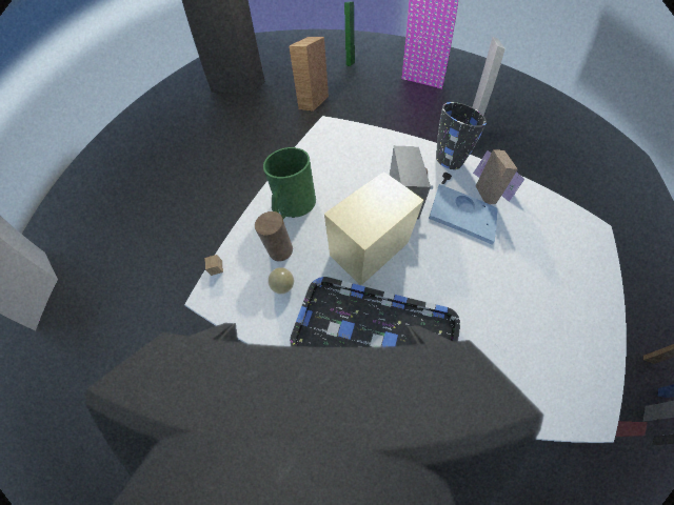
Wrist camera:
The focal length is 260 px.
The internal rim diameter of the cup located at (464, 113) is 87 millimetres.
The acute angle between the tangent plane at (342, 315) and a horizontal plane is 0°.
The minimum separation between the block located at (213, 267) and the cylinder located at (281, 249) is 86 millimetres.
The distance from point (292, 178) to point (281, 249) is 111 millimetres.
